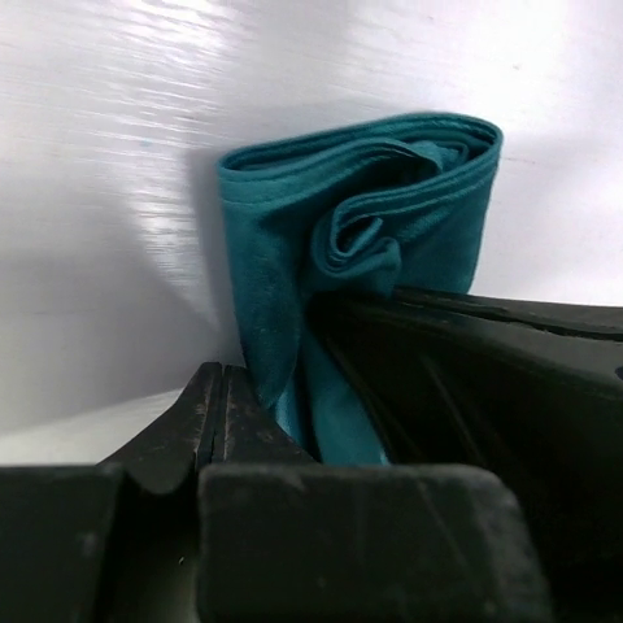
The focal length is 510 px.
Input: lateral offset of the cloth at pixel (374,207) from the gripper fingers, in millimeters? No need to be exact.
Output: right: 37 millimetres
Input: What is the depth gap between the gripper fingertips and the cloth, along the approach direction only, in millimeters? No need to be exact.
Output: about 15 millimetres
